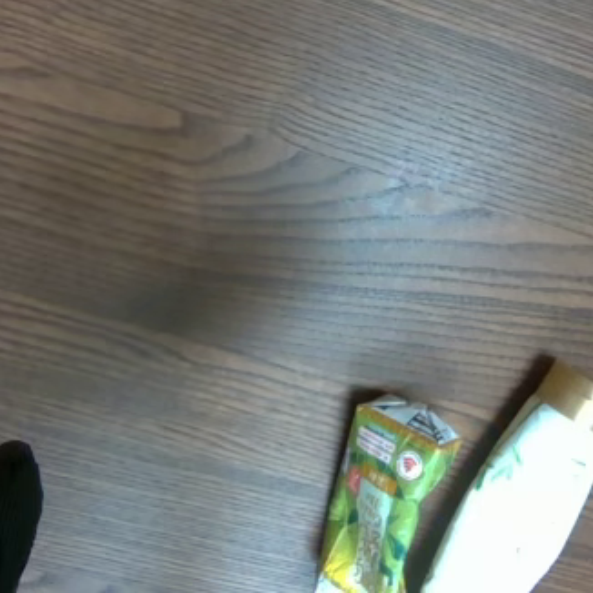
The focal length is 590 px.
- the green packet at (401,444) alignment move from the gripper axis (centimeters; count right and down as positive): (3, 15)
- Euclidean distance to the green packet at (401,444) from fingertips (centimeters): 23
